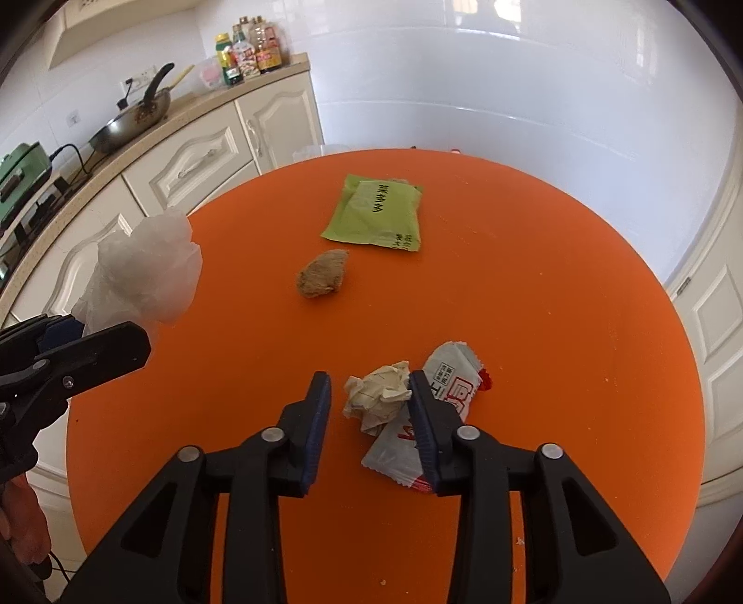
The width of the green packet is 6.6cm.
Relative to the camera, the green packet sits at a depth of 21.4cm.
